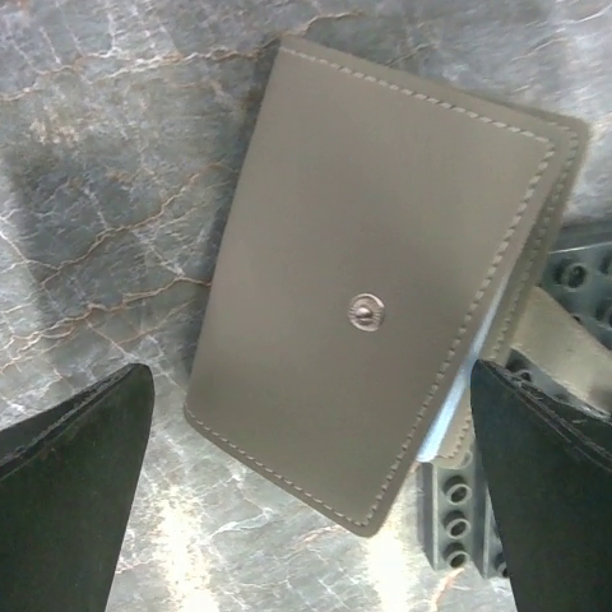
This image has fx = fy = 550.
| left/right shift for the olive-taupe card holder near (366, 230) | 0.5 in to the right |
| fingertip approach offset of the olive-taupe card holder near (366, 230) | 0.6 in |
